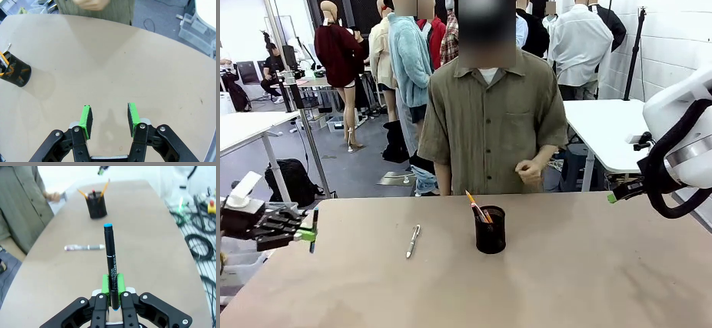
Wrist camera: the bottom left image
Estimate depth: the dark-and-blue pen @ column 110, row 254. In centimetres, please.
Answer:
Estimated at 12.1 cm.
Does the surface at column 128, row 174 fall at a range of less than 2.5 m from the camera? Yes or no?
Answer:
yes
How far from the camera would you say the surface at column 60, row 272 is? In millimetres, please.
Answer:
335 mm.
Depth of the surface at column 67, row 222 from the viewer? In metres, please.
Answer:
Looks like 0.529 m.
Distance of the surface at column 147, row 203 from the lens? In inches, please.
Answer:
The camera is 21.6 in from the surface at column 147, row 203.
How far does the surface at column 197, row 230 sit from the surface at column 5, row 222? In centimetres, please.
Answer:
Best guess: 106.6 cm.
